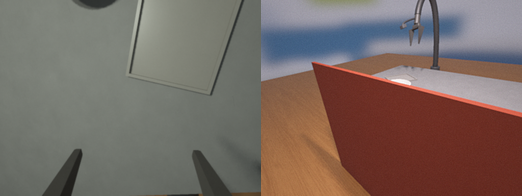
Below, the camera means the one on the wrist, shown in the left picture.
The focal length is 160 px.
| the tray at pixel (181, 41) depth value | 33 cm |
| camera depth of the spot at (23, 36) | 43 cm |
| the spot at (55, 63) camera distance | 43 cm |
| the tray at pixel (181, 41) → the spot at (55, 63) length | 31 cm |
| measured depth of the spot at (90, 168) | 48 cm |
